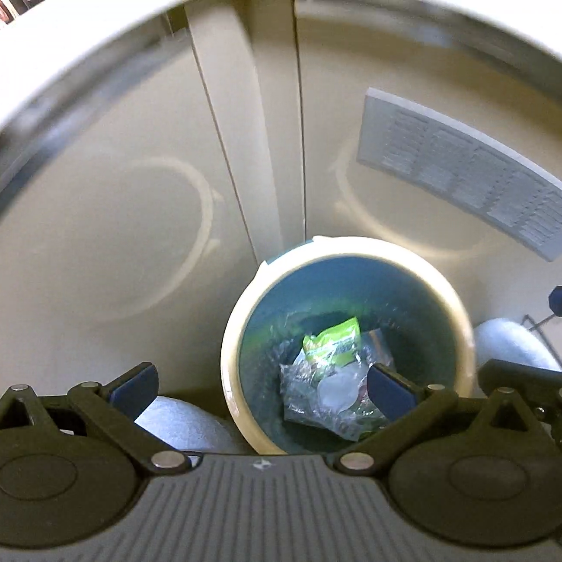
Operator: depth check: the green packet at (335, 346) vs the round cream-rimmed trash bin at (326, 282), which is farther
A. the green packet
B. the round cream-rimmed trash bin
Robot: A.
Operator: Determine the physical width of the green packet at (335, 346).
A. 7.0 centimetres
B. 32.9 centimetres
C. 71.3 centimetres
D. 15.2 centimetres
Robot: A.
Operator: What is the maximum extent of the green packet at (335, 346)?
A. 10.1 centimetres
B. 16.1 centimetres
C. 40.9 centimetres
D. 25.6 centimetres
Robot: A.
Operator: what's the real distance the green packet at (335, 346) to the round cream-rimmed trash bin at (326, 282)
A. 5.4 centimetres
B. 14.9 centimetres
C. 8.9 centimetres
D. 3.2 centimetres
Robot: B.
